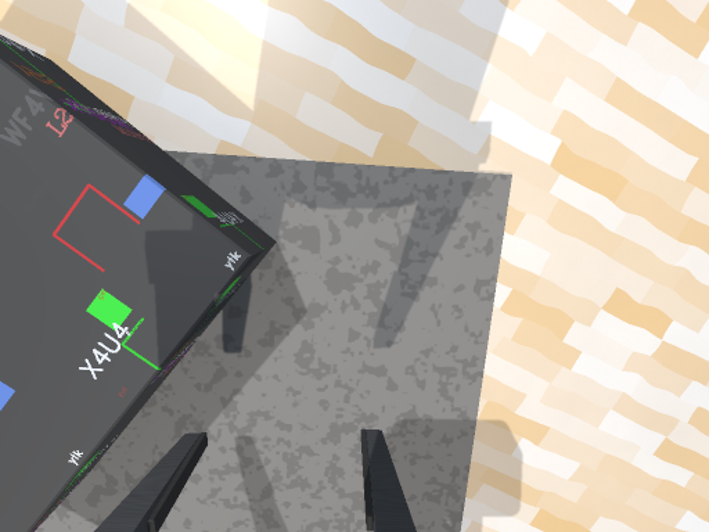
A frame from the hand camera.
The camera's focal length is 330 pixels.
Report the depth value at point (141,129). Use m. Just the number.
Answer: 0.137
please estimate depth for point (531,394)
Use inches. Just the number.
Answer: 6.6
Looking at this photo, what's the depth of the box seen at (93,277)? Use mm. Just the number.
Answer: 104
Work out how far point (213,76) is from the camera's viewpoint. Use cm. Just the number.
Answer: 13.5
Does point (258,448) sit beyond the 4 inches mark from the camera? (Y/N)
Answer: Y
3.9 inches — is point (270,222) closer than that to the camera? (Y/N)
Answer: N
